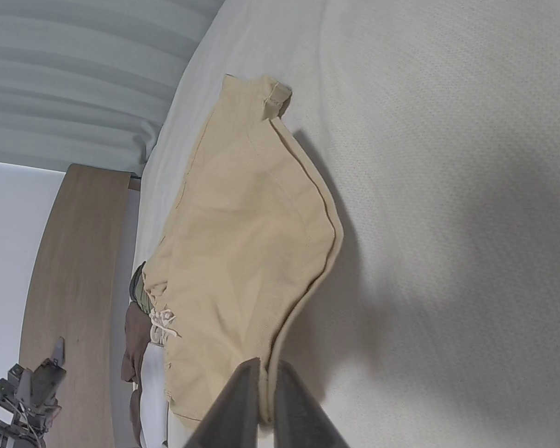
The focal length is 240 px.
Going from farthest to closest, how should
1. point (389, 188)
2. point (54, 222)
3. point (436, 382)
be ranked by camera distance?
1. point (54, 222)
2. point (389, 188)
3. point (436, 382)

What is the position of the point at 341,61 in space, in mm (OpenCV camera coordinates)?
(47, -121, 157)

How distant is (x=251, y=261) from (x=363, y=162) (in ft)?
0.349

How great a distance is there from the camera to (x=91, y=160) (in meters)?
1.116

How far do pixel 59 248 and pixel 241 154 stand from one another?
4.091 feet

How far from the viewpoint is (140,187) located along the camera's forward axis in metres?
1.328

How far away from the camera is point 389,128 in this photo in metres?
0.123

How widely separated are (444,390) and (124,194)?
1522 mm

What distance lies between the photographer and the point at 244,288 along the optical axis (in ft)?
0.595

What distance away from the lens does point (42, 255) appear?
797 millimetres

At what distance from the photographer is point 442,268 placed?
0.305ft

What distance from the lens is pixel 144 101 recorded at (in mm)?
1038

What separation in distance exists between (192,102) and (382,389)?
0.713 m

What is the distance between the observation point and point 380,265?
11.8 cm

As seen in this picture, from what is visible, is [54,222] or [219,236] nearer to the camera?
[219,236]

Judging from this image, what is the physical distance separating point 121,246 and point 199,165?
0.978 metres

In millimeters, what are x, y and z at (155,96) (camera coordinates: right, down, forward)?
(-623, -656, 1045)

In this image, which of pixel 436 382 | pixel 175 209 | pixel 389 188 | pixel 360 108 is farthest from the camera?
pixel 175 209

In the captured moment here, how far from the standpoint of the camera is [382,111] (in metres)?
0.127

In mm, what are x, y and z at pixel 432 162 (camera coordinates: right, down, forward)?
(72, -30, 102)

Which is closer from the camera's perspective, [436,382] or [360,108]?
[436,382]

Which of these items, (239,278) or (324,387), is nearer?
(324,387)

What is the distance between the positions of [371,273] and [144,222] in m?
0.991
